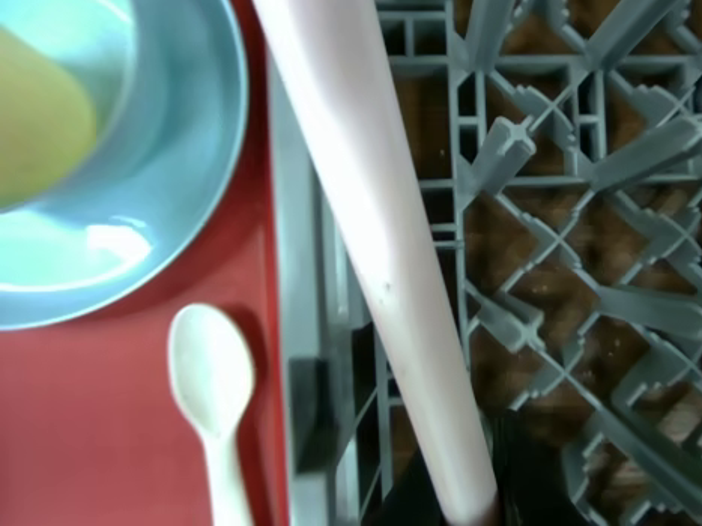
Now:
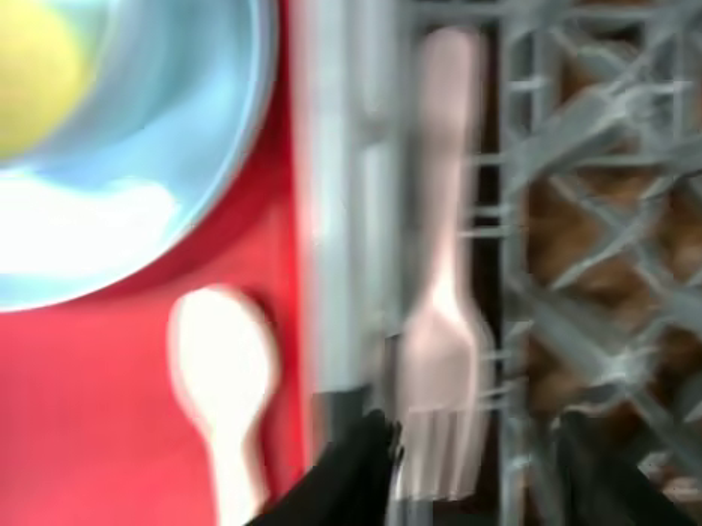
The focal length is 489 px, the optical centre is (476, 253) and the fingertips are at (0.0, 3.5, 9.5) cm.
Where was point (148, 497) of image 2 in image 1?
[144, 502]
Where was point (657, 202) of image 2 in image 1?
[582, 216]
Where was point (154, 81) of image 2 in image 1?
[153, 134]
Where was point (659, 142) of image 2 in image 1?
[586, 163]
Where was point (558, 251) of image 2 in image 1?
[507, 259]
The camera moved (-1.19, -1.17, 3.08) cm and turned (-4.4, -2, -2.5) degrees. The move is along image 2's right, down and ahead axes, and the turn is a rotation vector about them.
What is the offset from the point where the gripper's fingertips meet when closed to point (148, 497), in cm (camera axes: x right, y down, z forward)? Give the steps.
In image 1: (144, 502)
Lens distortion: small
Without the rotation = (144, 502) rotated by (4.4, 2, 2.5) degrees = (170, 438)
Disparity in y = 438 - 497 = -59 px
Pixels from centre = 438 - 253 = 185 px
Depth = (focal length * move down - pixels from centre * move ahead) / disparity = (489 * (-1.17) - 185 * 3.08) / (-59) = (-572.13 - 569.8) / (-59) = -1141.93 / (-59) = 19.4 cm
Right of the camera: about -13.2 cm
Down from the camera: about 9.9 cm
Offset = (right, down, depth) - fingertips = (-13.2, 9.9, 19.4) - (0.0, 3.5, 9.5) = (-13.2, 6.4, 9.9) cm
If I closed now, would that point be between the fingertips? no
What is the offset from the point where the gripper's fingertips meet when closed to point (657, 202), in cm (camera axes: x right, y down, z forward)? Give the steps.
In image 1: (582, 216)
Lens distortion: small
Without the rotation = (582, 216) rotated by (4.4, 2, 2.5) degrees = (603, 183)
Disparity in x = 603 - 657 = -54 px
Pixels from centre = 603 - 476 = 127 px
Depth = (focal length * move right - pixels from centre * move ahead) / disparity = (489 * (-1.19) - 127 * 3.08) / (-54) = (-581.91 - 391.16) / (-54) = -973.07 / (-54) = 18.0 cm
Right of the camera = (x - centre x) * depth / focal length = (657 - 476) * 18.0 / 489 = 6.7 cm
Down from the camera = (y - centre y) * depth / focal length = (202 - 253) * 18.0 / 489 = -1.9 cm
Offset = (right, down, depth) - fingertips = (6.7, -1.9, 18.0) - (0.0, 3.5, 9.5) = (6.7, -5.4, 8.5) cm
If I closed now, would that point be between the fingertips? no
